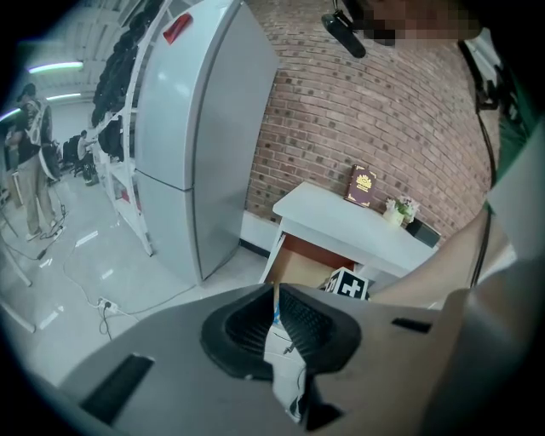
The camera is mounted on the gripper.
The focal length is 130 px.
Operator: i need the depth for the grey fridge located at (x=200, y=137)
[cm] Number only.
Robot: 38.4
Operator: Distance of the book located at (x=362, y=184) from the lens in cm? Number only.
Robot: 65.6
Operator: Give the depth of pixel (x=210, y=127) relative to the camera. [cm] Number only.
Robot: 40.0
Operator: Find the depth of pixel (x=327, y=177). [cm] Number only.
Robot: 78.7
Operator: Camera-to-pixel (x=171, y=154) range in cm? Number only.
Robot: 36.3
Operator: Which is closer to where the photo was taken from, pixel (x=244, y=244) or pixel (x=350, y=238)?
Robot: pixel (x=350, y=238)
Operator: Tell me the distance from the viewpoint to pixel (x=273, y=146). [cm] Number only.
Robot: 81.8
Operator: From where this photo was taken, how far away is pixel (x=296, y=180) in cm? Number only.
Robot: 86.0
